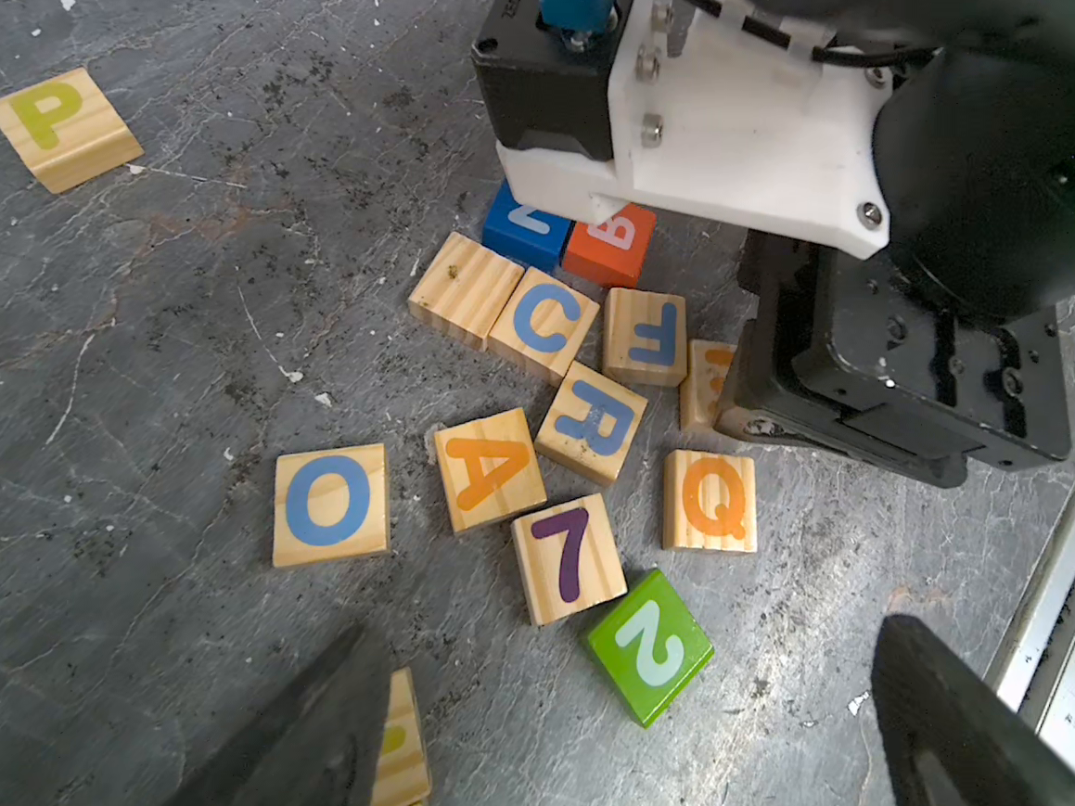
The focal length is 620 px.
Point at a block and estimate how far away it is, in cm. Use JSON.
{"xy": [487, 469], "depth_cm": 19.6}
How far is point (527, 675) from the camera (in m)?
0.189
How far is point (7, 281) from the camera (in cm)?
19.7
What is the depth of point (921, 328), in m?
0.137
